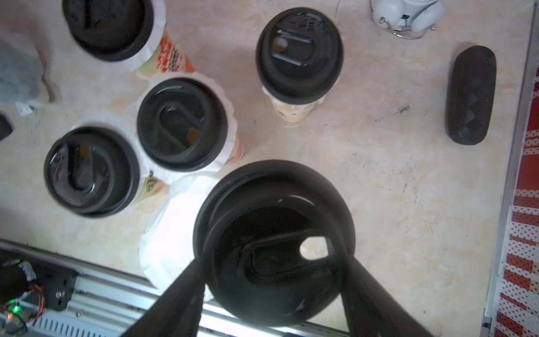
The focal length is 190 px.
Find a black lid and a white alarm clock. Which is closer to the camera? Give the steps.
Black lid: pixel (300, 53), depth ≈ 18.4 cm
White alarm clock: pixel (408, 18), depth ≈ 33.7 cm
Compare the depths: 18.4 < 33.7
Closer: black lid
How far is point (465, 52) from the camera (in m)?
0.339
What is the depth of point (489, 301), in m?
0.343
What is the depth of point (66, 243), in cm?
37.3
